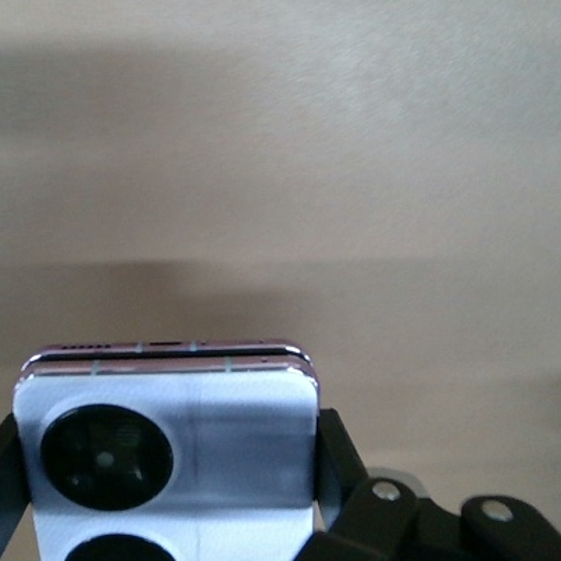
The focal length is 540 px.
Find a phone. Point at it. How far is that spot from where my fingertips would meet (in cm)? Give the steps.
Where the fingertips would meet: at (173, 425), depth ≈ 16.4 cm
Phone: at (170, 453), depth ≈ 13.1 cm
Forward = object depth − fingertip depth = 13.1 − 16.4 = -3.3 cm
Right of the fingertips ≈ 0.1 cm
Down from the fingertips ≈ -0.5 cm
Straight-line distance = √(forward² + right² + down²) = √((-3.3)² + 0.1² + (-0.5)²) = 3.3 cm
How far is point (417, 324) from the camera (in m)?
0.220
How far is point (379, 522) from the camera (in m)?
0.098
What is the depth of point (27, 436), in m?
0.138
